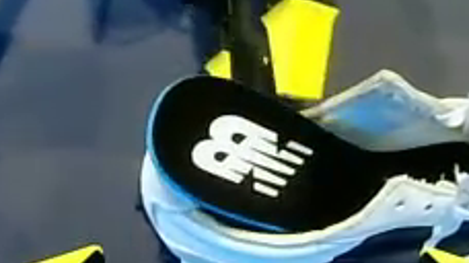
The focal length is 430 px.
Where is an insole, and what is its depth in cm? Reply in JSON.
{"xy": [249, 159], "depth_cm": 17.7}
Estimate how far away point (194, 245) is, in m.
0.20
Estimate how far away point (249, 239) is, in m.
0.19
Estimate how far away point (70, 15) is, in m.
0.45
